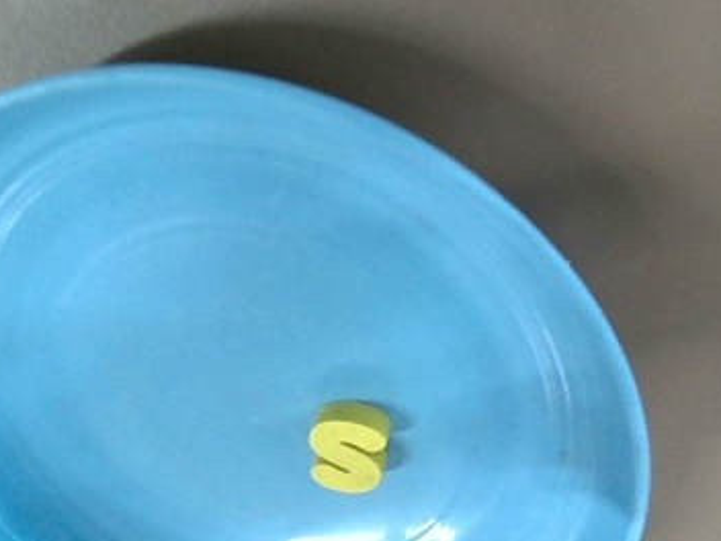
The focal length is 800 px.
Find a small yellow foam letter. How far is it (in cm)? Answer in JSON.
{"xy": [353, 429], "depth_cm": 19.9}
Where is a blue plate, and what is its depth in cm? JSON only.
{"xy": [119, 279], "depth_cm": 19.2}
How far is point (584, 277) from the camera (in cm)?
17.5
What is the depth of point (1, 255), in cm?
18.8
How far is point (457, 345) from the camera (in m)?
0.186
